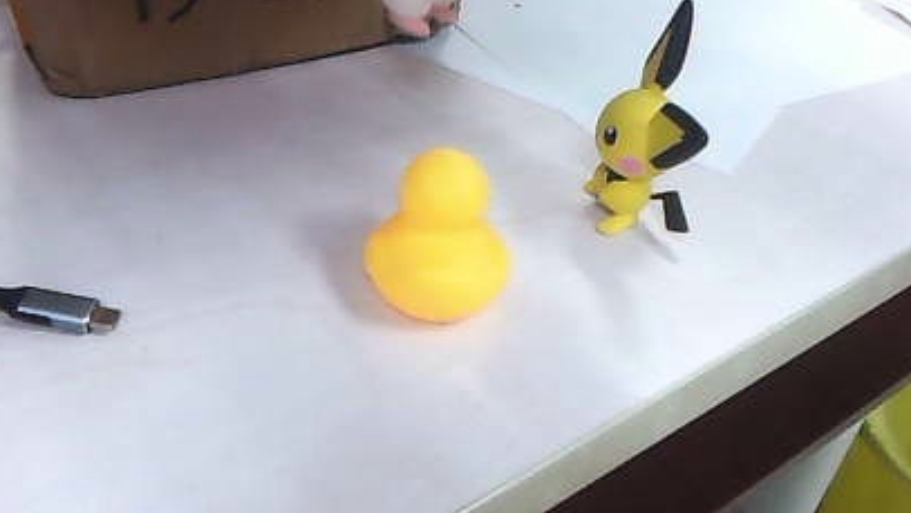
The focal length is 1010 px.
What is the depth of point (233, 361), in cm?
29.0
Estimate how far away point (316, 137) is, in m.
0.389
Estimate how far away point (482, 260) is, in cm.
30.0
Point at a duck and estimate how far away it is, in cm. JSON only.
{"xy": [437, 260], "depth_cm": 29.6}
